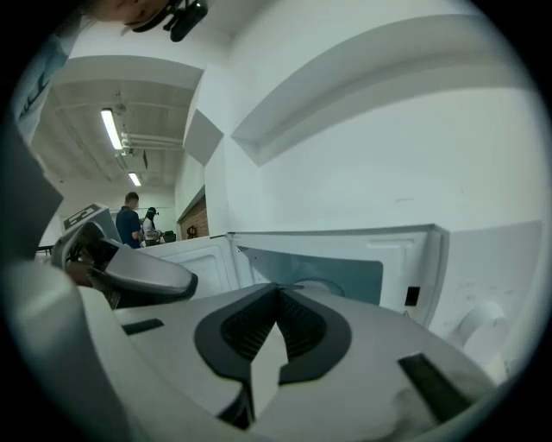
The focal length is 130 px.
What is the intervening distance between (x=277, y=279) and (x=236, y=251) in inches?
7.00

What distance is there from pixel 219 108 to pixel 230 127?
13.4 centimetres

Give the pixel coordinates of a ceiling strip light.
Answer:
[110, 130]

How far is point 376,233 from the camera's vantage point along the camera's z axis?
0.326 feet

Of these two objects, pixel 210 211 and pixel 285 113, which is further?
pixel 210 211

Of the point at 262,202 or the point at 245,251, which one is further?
the point at 262,202

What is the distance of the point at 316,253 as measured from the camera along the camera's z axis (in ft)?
0.476

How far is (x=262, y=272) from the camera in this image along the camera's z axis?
35.9cm

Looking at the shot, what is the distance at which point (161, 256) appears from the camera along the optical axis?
0.188m

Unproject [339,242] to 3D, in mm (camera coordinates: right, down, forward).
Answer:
(63, 23, 125)

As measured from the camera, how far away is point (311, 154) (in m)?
0.432

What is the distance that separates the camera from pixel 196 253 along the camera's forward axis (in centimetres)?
23.4

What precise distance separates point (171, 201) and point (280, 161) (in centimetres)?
490.8

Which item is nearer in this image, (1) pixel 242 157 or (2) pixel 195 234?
(1) pixel 242 157

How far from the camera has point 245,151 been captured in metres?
0.597

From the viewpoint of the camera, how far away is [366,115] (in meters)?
0.282

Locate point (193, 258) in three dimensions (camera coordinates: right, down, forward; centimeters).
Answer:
(-16.8, 7.9, 23.0)

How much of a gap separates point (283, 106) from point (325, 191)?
368 mm
